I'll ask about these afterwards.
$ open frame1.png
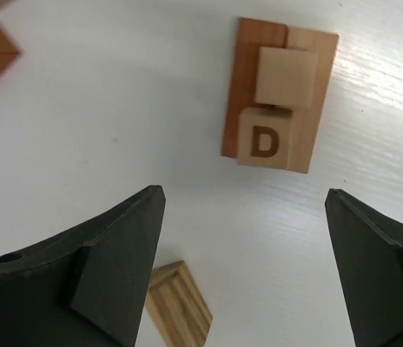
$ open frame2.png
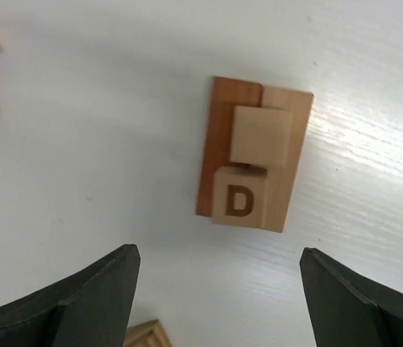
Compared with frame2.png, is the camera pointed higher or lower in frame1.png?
lower

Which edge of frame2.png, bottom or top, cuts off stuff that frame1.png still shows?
bottom

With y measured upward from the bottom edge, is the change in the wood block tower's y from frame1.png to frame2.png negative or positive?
negative

